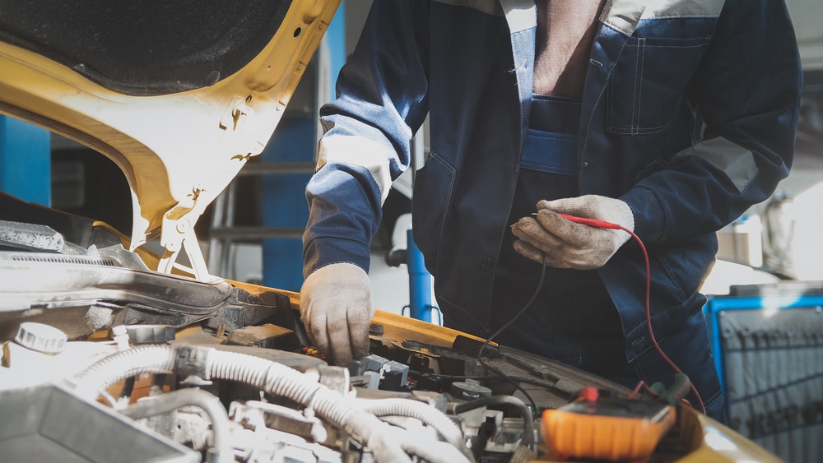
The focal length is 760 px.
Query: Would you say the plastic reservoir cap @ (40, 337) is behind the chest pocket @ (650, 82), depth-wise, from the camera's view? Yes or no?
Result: No
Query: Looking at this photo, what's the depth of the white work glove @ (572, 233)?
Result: 1119 millimeters
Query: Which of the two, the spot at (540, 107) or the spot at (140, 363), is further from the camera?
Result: The spot at (540, 107)
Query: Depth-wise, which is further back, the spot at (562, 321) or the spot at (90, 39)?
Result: The spot at (562, 321)
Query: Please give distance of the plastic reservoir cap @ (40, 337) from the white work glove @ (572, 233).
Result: 709 millimeters
